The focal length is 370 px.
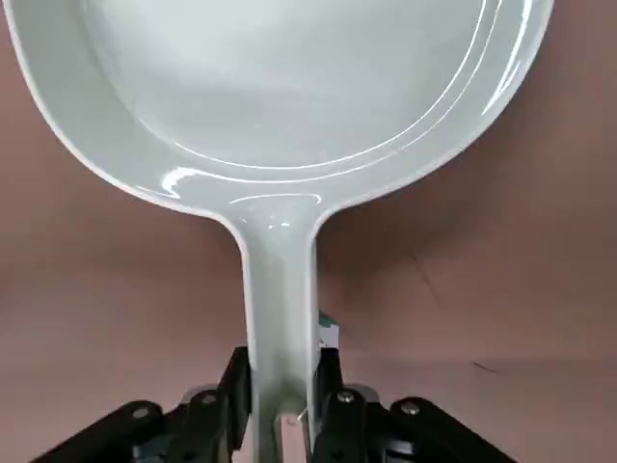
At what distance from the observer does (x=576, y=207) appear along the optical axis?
0.20 meters

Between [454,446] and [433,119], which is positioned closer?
[454,446]

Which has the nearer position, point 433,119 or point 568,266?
point 433,119

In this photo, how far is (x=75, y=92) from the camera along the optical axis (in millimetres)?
173

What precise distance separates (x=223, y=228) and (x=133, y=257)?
0.217 feet

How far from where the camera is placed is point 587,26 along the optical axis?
0.18m

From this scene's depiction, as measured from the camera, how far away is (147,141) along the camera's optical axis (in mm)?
189

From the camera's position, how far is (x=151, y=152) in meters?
0.18

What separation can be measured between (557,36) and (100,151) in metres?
0.22

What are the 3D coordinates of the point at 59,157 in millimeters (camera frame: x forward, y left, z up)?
(234, 158, 48)

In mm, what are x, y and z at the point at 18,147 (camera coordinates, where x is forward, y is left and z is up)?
(235, 185, 55)

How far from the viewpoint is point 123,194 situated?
23.5 cm

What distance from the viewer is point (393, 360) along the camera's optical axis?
0.24m

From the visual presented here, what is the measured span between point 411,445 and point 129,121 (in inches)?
7.50

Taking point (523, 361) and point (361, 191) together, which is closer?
point (361, 191)

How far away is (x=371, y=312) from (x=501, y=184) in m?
0.10

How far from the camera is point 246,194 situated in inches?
6.80

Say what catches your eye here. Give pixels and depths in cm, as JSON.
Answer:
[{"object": "dustpan", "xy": [280, 87], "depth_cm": 19.8}]
